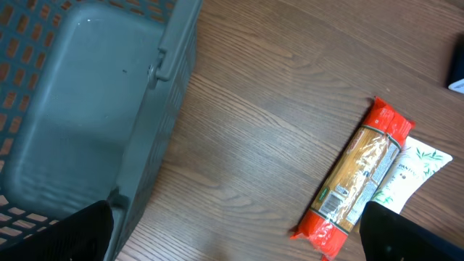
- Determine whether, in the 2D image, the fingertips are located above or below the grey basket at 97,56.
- below
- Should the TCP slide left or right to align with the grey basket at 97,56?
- left
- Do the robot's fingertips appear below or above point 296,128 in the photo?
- below
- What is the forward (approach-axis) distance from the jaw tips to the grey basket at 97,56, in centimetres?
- 36.0 centimetres
